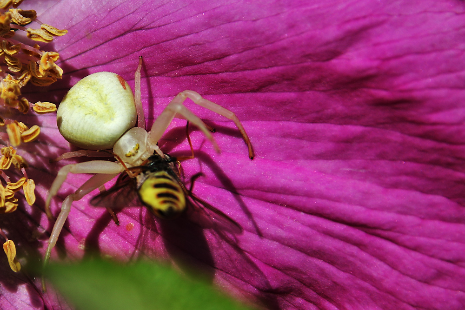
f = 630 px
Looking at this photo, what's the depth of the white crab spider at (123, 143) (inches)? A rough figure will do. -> around 2 in
